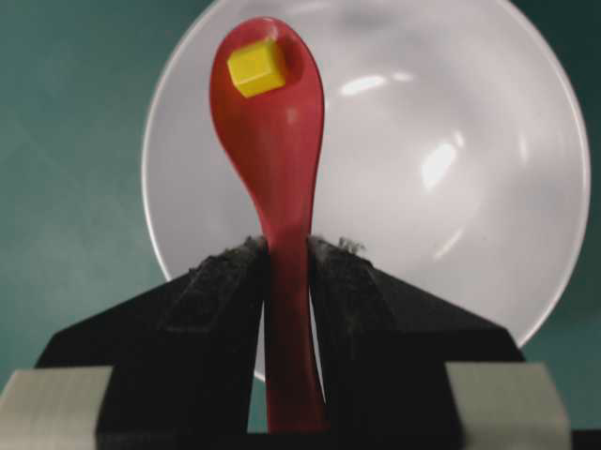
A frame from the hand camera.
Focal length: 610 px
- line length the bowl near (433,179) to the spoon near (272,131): 92 mm
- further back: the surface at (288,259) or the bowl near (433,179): the bowl near (433,179)
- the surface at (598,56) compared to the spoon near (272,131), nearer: the spoon near (272,131)
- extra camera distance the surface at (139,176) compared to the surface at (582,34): 77 mm
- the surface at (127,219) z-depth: 313 mm
